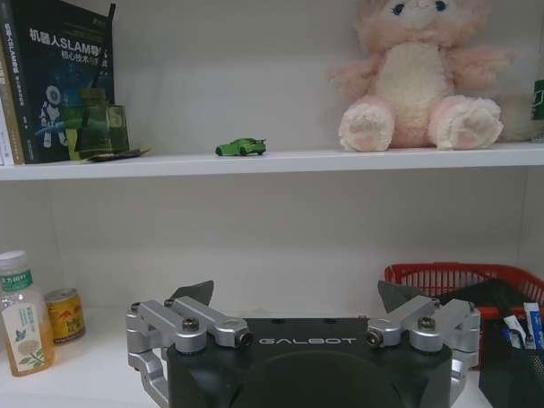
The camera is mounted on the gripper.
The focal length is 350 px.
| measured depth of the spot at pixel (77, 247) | 0.793 m |
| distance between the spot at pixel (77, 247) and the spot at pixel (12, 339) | 0.254 m |
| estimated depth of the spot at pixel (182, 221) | 0.739 m |
